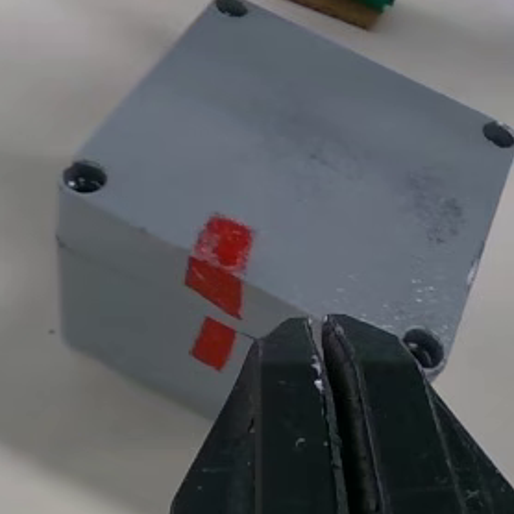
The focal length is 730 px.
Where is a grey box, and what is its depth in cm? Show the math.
Position in the image: (361, 178)
Endpoints: (88, 142), (458, 318)
Size in pixels = sqrt((458 - 88)^2 + (318 - 142)^2) = 410 px
Real size: about 7.9 cm
Depth = focal length * real size / size in pixels = 730 * 7.9 / 410 = 14.1 cm
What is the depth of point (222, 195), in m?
0.142
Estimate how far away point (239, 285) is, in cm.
13.3
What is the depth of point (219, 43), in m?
0.169
